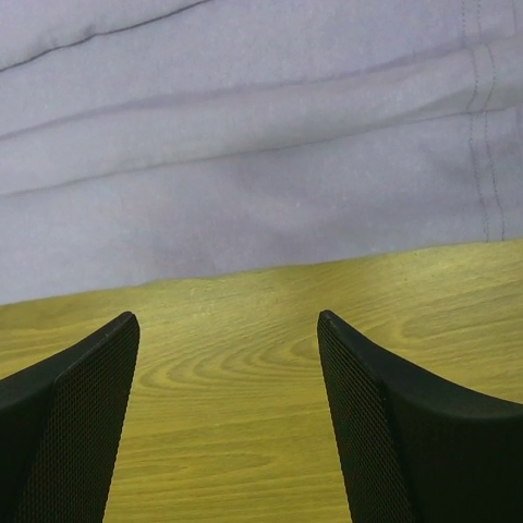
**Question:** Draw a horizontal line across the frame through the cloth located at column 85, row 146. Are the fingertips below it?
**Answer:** Yes.

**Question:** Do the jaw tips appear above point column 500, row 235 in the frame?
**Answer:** No.

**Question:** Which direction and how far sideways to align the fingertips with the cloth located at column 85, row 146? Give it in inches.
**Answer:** Something like 3 in left.

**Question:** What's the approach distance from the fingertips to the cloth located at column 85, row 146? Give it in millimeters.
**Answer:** 131 mm more.

